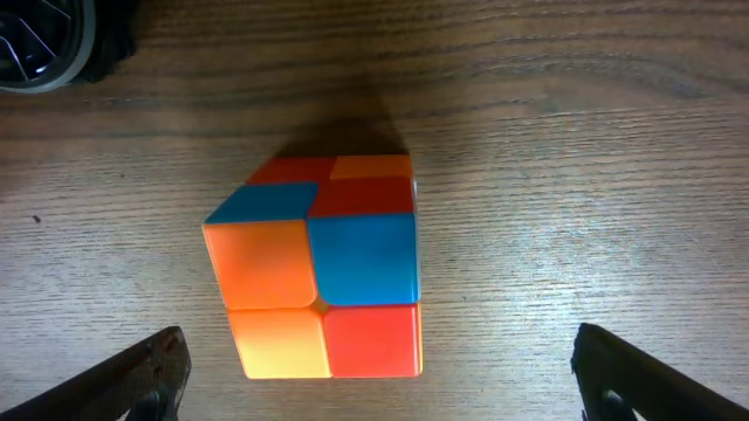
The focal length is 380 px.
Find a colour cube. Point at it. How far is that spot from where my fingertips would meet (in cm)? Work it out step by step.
Where the fingertips would meet: at (370, 348), depth ≈ 9.5 cm
Colour cube: at (310, 232), depth ≈ 8.7 cm
Ahead = object depth - fingertip depth = 8.7 - 9.5 = -0.8 cm
Right of the fingertips ≈ -1.4 cm
Down from the fingertips ≈ -3.0 cm
Total distance = √(ahead² + right² + down²) = √((-0.8)² + (-1.4)² + (-3.0)²) = 3.4 cm
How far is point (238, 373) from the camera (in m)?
0.173
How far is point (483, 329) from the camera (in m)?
0.156
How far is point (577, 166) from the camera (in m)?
0.128
